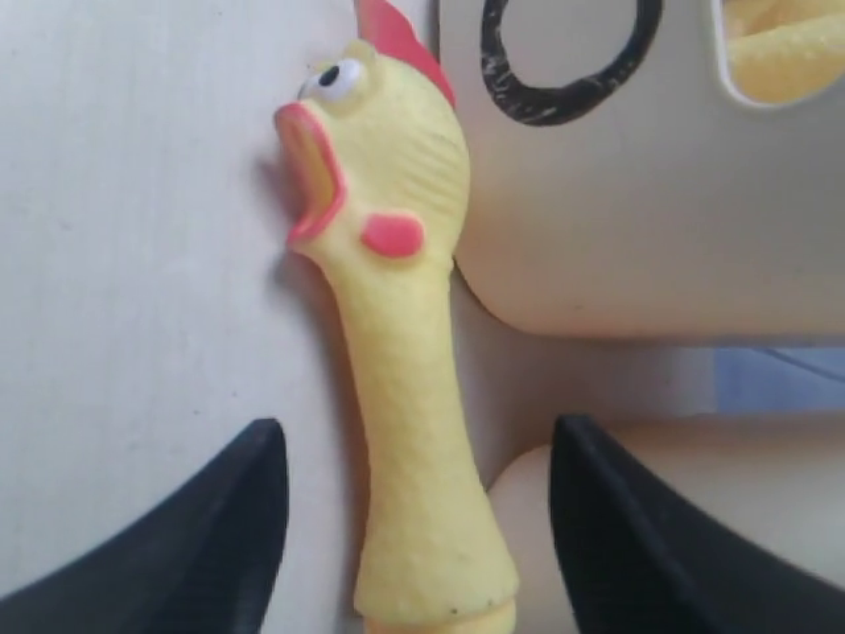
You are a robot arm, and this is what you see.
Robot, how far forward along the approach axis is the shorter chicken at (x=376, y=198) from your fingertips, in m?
0.059
